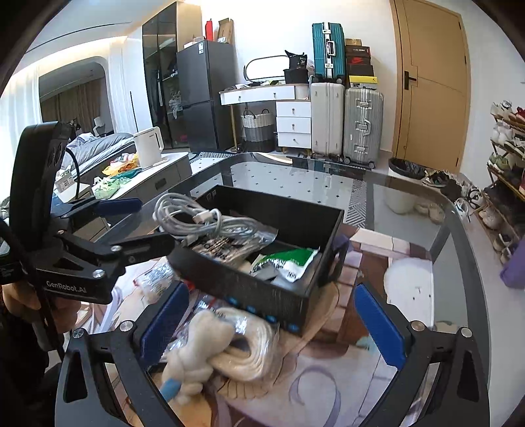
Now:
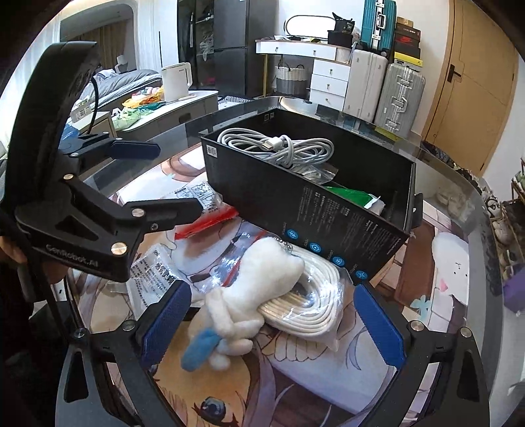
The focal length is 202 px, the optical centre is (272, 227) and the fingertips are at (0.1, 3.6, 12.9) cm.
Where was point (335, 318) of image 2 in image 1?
[266, 367]
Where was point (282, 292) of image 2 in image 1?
[220, 348]
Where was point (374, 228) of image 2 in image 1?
[279, 296]
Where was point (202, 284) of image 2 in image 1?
[171, 345]
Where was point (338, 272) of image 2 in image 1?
[270, 328]
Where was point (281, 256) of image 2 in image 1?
[214, 323]
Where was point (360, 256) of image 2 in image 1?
[282, 315]
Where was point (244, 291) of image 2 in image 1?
[191, 350]
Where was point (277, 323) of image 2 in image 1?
[223, 371]
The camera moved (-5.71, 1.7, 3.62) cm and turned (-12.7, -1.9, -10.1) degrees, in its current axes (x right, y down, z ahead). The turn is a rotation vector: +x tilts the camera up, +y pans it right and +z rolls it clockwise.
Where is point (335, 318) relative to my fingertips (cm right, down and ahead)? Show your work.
In image 1: (266, 367)
Lens distortion: too large to triangulate
Depth by eye ≈ 11.5 cm
Right of the camera ≈ 4.1 cm
Down from the camera ≈ 5.8 cm
Offset = (right, down, depth) - fingertips = (4.1, 5.8, 11.5) - (0.1, 3.6, 12.9) = (4.0, 2.2, -1.4) cm
If I closed now, would that point be between the fingertips? maybe
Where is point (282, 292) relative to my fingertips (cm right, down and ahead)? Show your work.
In image 1: (220, 348)
Lens distortion: too large to triangulate
Depth by eye ≈ 12.2 cm
Right of the camera = (x - centre x) × depth / focal length = (282 - 272) × 12.2 / 202 = 0.6 cm
Down from the camera = (y - centre y) × depth / focal length = (292 - 227) × 12.2 / 202 = 3.9 cm
Offset = (right, down, depth) - fingertips = (0.6, 3.9, 12.2) - (0.1, 3.6, 12.9) = (0.5, 0.3, -0.7) cm
If I closed now, would that point be between the fingertips? yes
